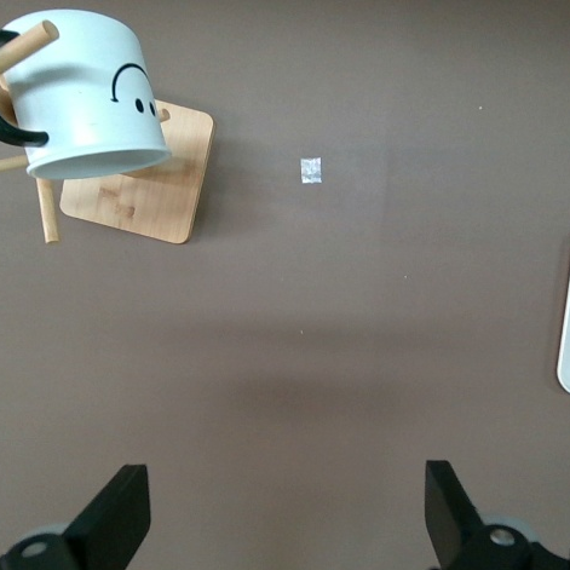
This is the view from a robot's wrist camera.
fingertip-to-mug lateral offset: Left 5in.
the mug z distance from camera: 11in.
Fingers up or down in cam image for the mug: Up.
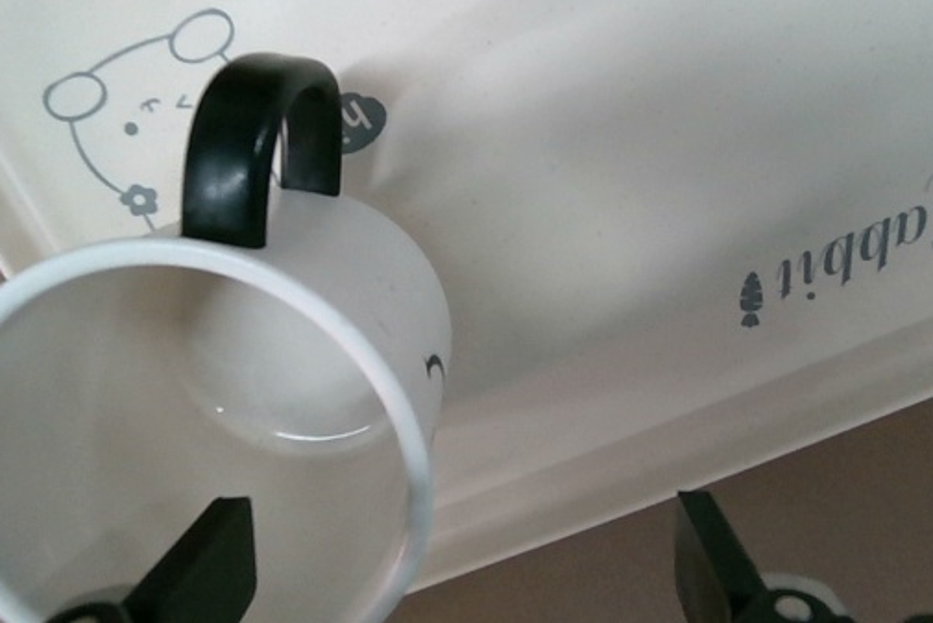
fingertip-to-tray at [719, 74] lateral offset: Right 3in.
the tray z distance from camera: 8in.
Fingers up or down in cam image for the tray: Up.
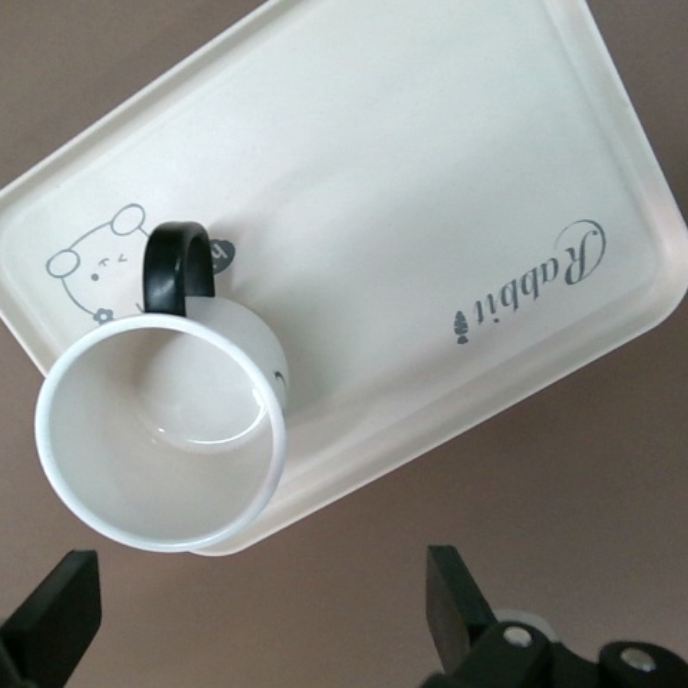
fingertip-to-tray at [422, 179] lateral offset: Right 3in.
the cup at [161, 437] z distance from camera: 12in.
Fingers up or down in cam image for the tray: Up.
